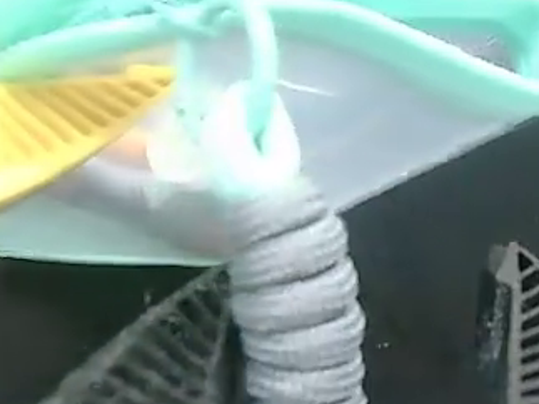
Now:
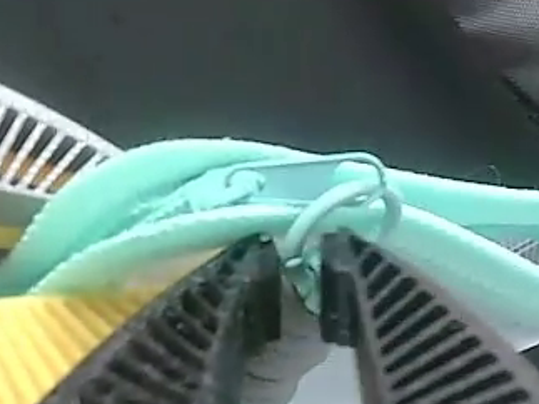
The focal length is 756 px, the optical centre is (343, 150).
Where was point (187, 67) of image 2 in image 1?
out of view
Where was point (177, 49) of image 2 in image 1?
out of view
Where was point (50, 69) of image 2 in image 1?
out of view
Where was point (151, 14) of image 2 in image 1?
out of view
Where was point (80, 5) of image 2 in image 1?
out of view
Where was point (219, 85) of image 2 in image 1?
out of view
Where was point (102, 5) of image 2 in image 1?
out of view
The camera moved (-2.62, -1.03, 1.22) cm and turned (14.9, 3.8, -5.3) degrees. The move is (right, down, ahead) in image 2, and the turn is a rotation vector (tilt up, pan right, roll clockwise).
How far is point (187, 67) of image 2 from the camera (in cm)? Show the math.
Same point in image 1: out of view, so can't triangulate
Depth by eye ~ 43.3 cm
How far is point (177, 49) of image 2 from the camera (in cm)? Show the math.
Same point in image 1: out of view, so can't triangulate
Depth by eye ~ 43.8 cm
